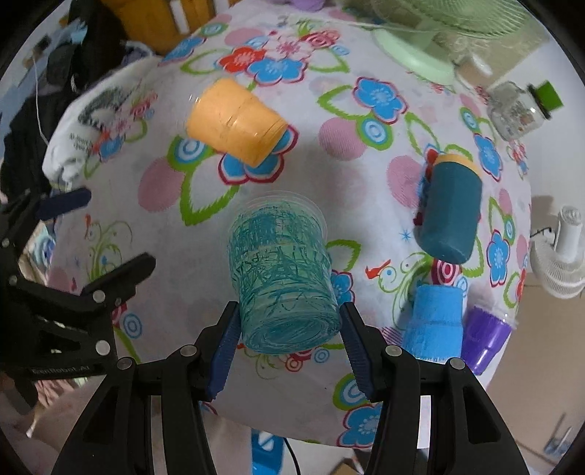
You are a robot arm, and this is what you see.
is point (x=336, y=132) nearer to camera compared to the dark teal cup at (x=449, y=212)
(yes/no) No
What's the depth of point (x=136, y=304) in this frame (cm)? Looking through the camera, point (x=136, y=304) is about 19.1 cm away.
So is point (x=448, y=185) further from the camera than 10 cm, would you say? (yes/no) Yes
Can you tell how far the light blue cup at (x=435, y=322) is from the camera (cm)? The light blue cup at (x=435, y=322) is at a depth of 16.4 cm.
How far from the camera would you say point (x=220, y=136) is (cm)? The estimated depth of point (x=220, y=136) from the camera is 16.2 cm.
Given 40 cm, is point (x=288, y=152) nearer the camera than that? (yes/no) Yes
